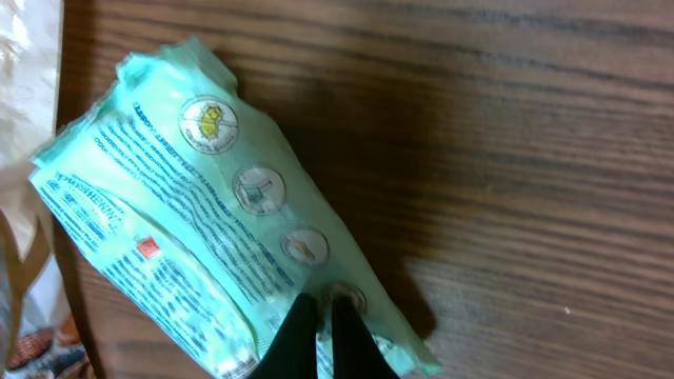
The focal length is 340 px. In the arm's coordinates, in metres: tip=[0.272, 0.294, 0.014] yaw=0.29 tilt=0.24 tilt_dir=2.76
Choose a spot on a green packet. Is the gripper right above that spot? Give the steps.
Green packet: pixel (183, 199)
Going straight down, the gripper lands at: (333, 313)
Offset right in the picture ≈ -0.037 m
Offset up in the picture ≈ 0.033 m
Picture right, in the arm's axes = (cos(yaw), sin(yaw)) = (cos(0.29), sin(0.29)) = (0.958, 0.286)
Picture up, in the arm's axes = (-sin(yaw), cos(yaw)) = (-0.286, 0.958)
Move = offset right * picture right + offset up * picture up = -0.037 * (0.958, 0.286) + 0.033 * (-0.286, 0.958) = (-0.045, 0.021) m
Target = tip + move = (0.272, 0.294) + (-0.045, 0.021) = (0.227, 0.315) m
Distance to move = sqrt((-0.045)^2 + 0.021^2) = 0.050 m
Lined up (within 0.02 m)? 0.050 >= 0.02, so no
